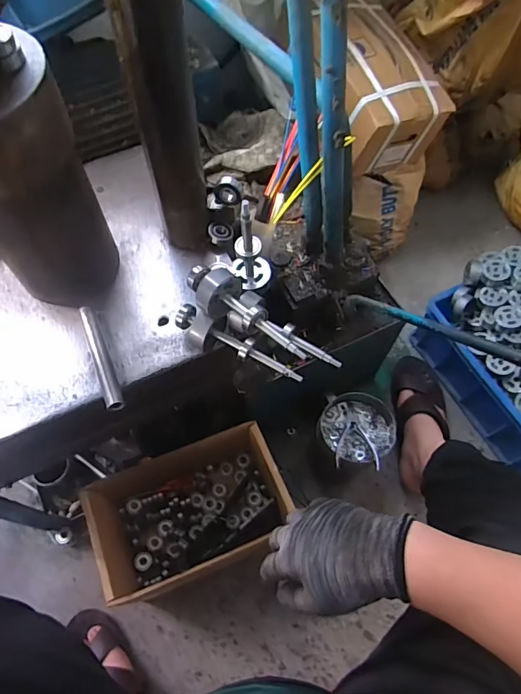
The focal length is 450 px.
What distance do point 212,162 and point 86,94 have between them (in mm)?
229

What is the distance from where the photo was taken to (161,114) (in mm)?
477

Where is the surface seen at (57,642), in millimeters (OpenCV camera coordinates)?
(-203, 298, 421)

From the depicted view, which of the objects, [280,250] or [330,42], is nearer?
[330,42]

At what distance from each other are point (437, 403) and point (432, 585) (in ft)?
2.251

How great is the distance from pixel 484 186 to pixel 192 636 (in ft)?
4.402

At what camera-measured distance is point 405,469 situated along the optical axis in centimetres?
88.1

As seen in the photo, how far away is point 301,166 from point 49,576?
0.853m

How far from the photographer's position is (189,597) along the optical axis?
80.9cm

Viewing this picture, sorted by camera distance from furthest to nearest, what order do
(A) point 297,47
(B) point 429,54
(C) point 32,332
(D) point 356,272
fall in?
1. (B) point 429,54
2. (D) point 356,272
3. (C) point 32,332
4. (A) point 297,47

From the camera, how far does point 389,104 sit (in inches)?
35.93

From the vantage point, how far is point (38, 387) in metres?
0.529

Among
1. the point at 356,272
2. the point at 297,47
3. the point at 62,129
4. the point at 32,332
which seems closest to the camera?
the point at 62,129

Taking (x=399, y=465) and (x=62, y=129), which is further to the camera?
(x=399, y=465)

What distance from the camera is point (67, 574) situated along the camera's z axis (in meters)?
0.825

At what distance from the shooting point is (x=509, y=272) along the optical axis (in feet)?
3.021

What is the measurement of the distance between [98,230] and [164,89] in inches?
6.97

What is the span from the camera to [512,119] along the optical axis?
1.253 metres

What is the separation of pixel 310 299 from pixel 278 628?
0.602 meters

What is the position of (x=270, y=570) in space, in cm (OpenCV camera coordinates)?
(1.0, 22.0, 41.8)

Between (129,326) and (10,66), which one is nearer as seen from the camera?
(10,66)

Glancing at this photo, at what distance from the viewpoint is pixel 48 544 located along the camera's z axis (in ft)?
2.786

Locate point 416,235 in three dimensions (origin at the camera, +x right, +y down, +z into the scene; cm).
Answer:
(43.8, -30.7, 128.7)
